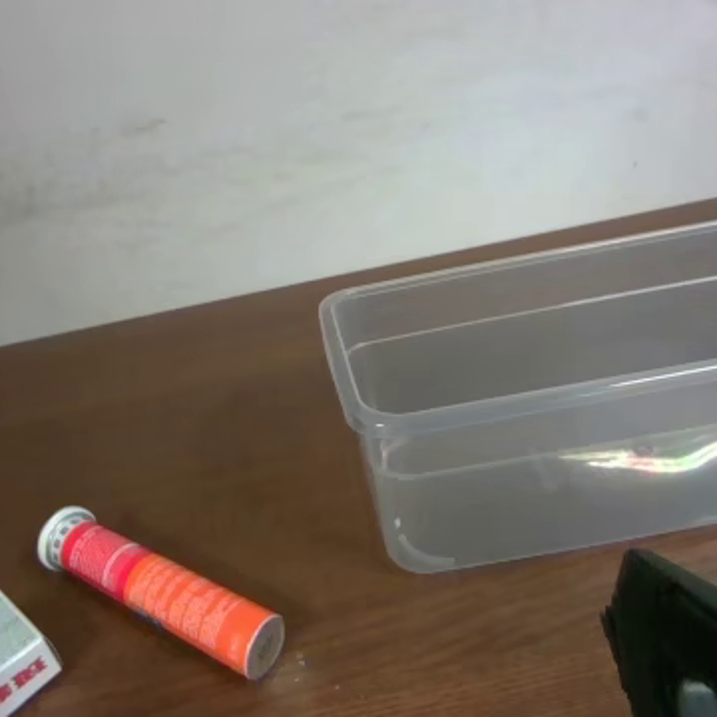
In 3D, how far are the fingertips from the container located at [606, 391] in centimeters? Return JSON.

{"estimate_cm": 19.1}

